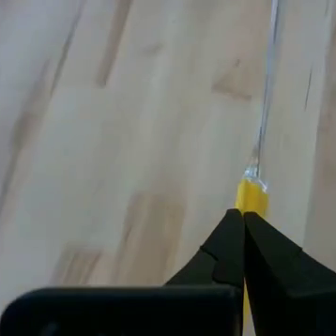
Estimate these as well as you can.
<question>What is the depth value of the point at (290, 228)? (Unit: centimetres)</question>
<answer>approx. 21.4 cm</answer>
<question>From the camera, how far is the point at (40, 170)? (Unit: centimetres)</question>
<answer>approx. 25.5 cm</answer>
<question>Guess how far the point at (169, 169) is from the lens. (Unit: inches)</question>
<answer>approx. 9.4 in</answer>
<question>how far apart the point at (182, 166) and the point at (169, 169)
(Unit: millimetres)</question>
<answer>approx. 10 mm</answer>
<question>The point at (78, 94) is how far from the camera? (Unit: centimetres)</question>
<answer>approx. 26.5 cm</answer>
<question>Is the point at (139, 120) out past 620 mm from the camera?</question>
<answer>no</answer>
